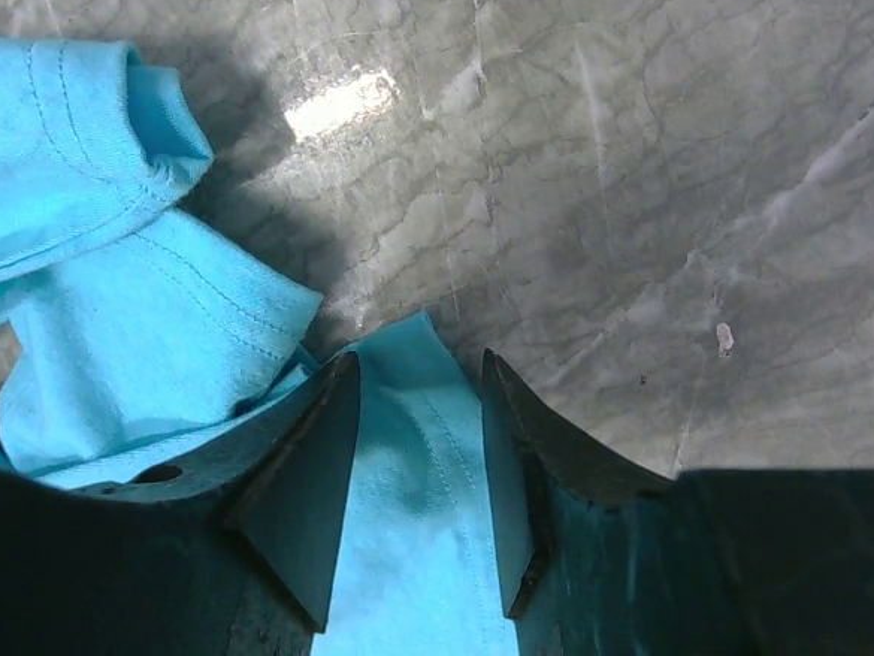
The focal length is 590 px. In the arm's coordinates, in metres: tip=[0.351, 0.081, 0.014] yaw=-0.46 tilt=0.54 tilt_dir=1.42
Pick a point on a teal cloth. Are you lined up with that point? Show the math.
Teal cloth: pixel (150, 326)
Going straight down, the gripper lands at: (420, 365)
Gap right in the picture: about -0.062 m
Gap up in the picture: about 0.014 m
Picture right, in the arm's axes = (cos(yaw), sin(yaw)) = (cos(-0.46), sin(-0.46)) = (0.896, -0.444)
Picture up, in the arm's axes = (-sin(yaw), cos(yaw)) = (0.444, 0.896)
Move = gap right * picture right + gap up * picture up = -0.062 * (0.896, -0.444) + 0.014 * (0.444, 0.896) = (-0.049, 0.040) m
Goal = tip + move = (0.351, 0.081) + (-0.049, 0.040) = (0.302, 0.121) m
Distance to move = sqrt((-0.049)^2 + 0.040^2) = 0.063 m
Lined up (within 0.02 m)? 0.063 >= 0.02, so no
